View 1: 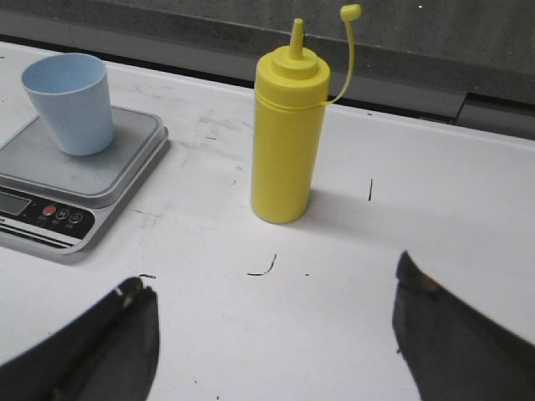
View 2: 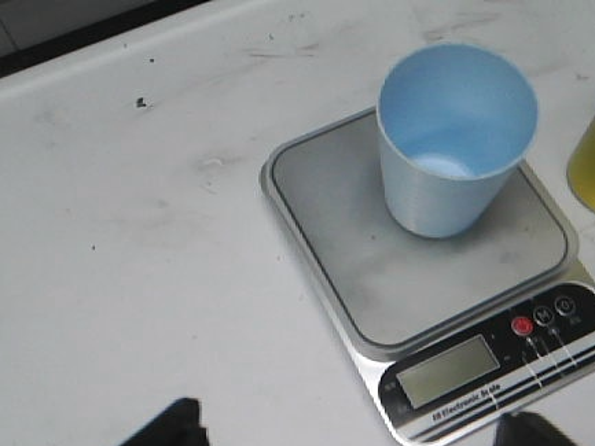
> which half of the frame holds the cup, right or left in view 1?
left
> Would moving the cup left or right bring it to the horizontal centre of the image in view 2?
left
